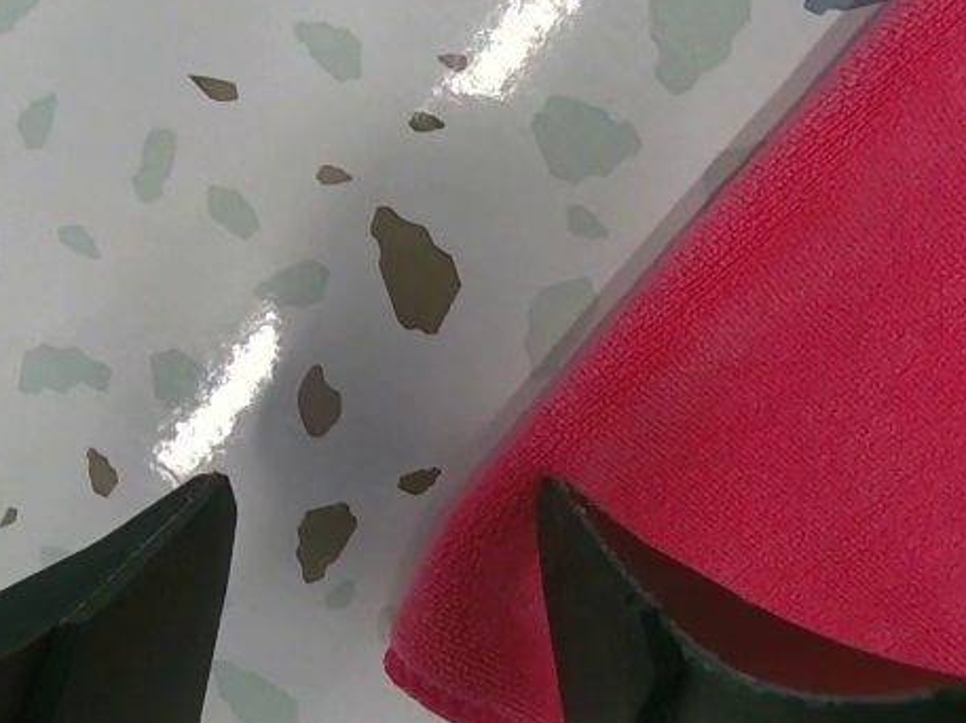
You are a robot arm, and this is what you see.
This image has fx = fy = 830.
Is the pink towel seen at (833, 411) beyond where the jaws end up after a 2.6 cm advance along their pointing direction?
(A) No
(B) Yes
A
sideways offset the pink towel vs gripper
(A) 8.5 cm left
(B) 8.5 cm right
B
